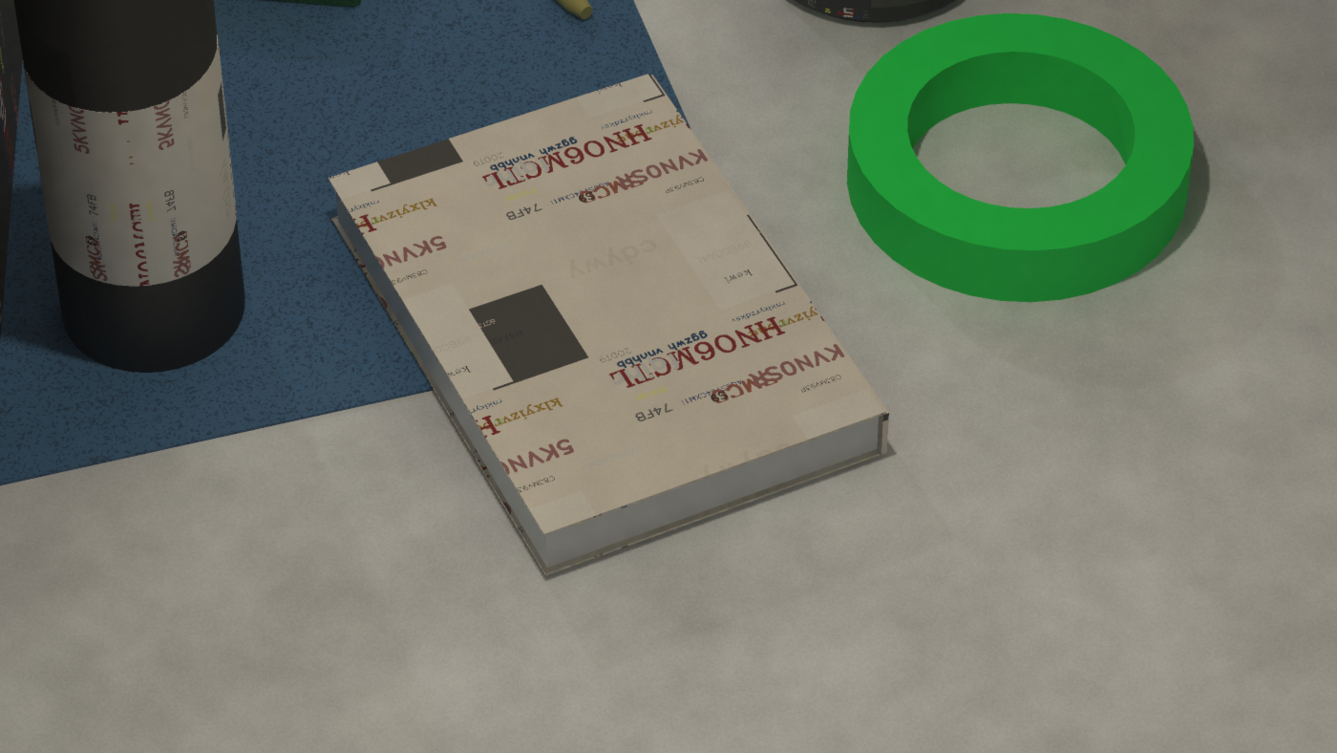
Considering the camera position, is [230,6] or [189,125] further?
[230,6]

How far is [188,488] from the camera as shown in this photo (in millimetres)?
1327

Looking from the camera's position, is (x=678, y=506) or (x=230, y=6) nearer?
(x=678, y=506)

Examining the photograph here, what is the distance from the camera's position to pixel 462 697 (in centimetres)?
126.9

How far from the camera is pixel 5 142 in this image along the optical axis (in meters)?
1.40

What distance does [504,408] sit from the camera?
1.32 meters

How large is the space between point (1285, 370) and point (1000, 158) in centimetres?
13.2

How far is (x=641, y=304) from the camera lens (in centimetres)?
135.3

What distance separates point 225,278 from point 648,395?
0.14 m

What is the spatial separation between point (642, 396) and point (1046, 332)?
141 mm

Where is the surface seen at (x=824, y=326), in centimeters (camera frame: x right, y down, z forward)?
(5.0, -1.6, 134.7)

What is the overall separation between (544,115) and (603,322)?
0.10m

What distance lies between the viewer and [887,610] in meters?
1.29

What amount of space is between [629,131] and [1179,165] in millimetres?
183

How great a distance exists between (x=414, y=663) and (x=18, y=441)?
15.8 centimetres

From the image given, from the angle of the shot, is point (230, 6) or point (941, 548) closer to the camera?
point (941, 548)

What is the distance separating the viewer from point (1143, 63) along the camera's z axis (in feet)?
4.68

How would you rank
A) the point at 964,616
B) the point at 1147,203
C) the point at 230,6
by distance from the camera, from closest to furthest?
the point at 964,616 → the point at 1147,203 → the point at 230,6

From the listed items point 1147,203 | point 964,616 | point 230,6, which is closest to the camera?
point 964,616

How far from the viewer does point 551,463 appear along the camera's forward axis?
1.31 metres

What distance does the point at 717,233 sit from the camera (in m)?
1.38

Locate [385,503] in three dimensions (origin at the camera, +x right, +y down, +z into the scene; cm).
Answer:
(-8.9, 4.0, 132.3)

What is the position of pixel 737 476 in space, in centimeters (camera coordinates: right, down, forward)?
(2.2, 3.1, 131.3)
